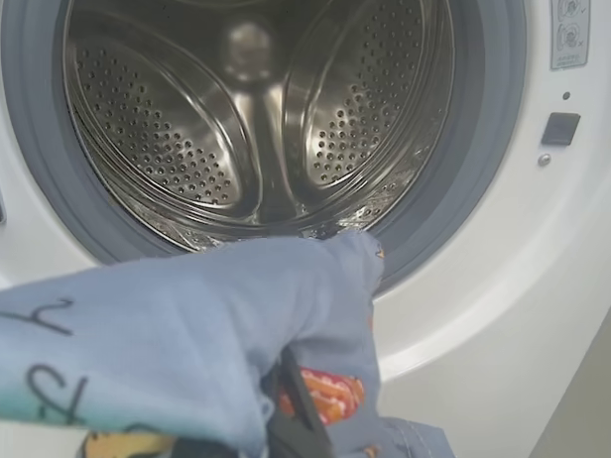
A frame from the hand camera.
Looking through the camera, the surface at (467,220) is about 37.4 centimeters away.
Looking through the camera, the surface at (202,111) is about 60.4 centimeters away.
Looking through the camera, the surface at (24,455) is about 39.4 centimeters away.
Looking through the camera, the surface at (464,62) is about 33.4 centimeters away.
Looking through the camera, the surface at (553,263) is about 37.8 centimeters away.
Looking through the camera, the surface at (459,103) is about 35.1 centimeters away.
